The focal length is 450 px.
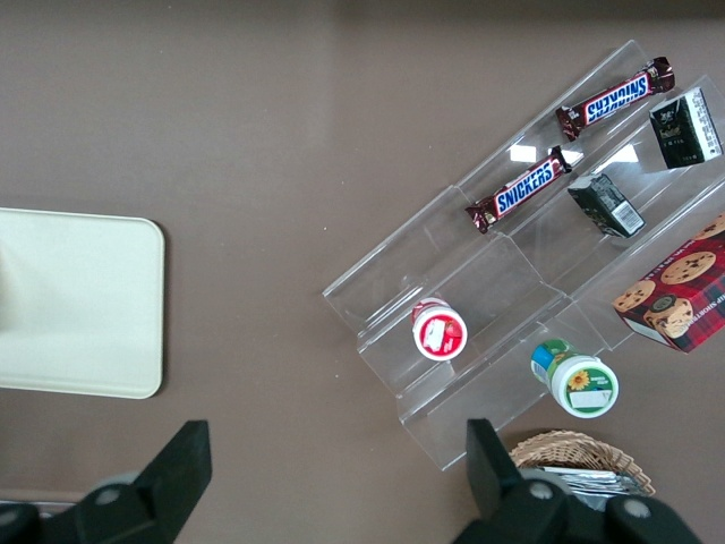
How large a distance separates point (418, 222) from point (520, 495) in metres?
0.512

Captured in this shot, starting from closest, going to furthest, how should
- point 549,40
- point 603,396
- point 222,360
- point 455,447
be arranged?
point 603,396 < point 455,447 < point 549,40 < point 222,360

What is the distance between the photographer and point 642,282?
0.465 meters

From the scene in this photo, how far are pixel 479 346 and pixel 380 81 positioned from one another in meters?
0.370

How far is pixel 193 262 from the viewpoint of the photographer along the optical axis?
62.2cm

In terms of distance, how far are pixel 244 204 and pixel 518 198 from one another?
352 mm

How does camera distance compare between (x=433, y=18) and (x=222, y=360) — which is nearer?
(x=433, y=18)

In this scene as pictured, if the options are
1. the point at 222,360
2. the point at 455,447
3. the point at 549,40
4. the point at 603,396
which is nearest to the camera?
the point at 603,396

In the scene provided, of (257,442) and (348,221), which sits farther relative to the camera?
(257,442)

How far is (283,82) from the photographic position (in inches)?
23.09

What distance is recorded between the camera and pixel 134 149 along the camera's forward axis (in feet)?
1.994

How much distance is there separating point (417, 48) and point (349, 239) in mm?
259

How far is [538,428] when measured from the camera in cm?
62.4

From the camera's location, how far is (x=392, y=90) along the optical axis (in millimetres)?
580

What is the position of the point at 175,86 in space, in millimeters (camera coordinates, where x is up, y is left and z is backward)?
(240, 256, -596)

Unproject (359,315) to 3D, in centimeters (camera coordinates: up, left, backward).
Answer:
(-6.4, 1.3, -61.4)

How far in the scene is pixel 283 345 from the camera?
62.9 cm

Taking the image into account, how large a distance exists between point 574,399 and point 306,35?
1.702 ft

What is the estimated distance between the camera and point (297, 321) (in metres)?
0.623

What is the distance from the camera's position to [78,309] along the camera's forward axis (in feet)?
2.102

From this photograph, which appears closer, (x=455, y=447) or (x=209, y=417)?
(x=455, y=447)

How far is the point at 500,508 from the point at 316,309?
0.534 m

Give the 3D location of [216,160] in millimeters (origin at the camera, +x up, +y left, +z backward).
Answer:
(145, 204, -602)
